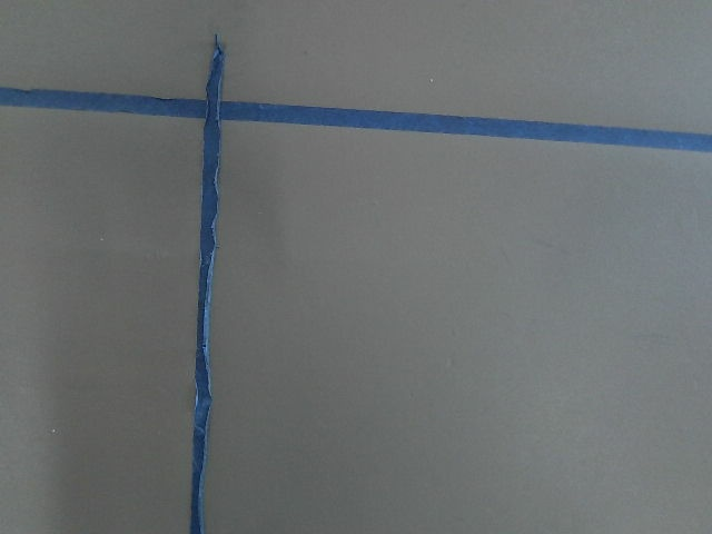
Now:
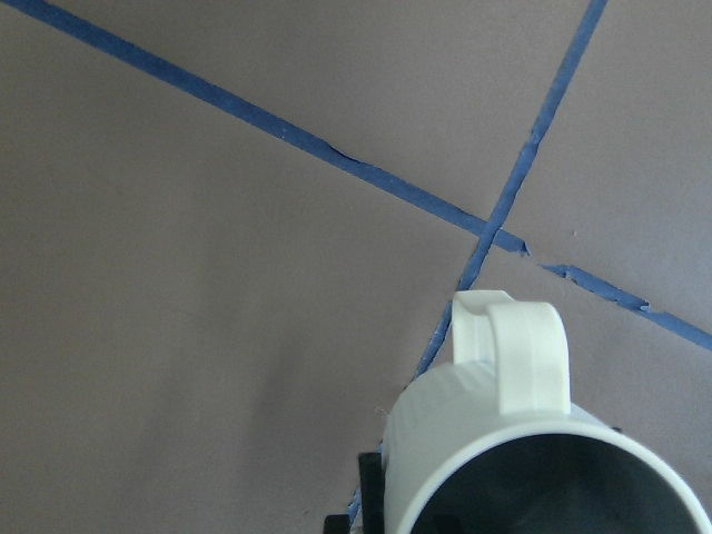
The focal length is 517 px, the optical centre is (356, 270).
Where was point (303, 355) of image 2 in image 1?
out of view
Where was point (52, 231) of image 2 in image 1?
[517, 305]
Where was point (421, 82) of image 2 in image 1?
out of view
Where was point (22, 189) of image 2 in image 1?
[484, 279]
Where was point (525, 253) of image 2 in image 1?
out of view
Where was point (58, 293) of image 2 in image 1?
[537, 356]
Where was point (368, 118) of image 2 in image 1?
out of view
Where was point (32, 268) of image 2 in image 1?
[511, 343]
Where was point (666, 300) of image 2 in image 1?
out of view
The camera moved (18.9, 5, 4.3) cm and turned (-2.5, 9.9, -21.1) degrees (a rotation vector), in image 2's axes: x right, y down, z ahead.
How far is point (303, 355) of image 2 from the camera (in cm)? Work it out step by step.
Match in image 1: out of view, so can't triangulate
Depth: about 30.5 cm
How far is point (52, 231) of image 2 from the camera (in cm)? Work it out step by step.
Match in image 1: (517, 305)
Lens distortion: small
Without the rotation = (517, 305) rotated by (2.5, -9.9, 21.1) degrees = (406, 320)
Disparity in x = 406 - 52 = 354 px
Pixels from centre = 406 - 356 = 50 px
Depth = (focal length * move right - pixels from centre * move ahead) / disparity = (517 * 18.9 - 50 * 4.3) / 354 = (9771.3 - 215) / 354 = 9556.3 / 354 = 27.0 cm
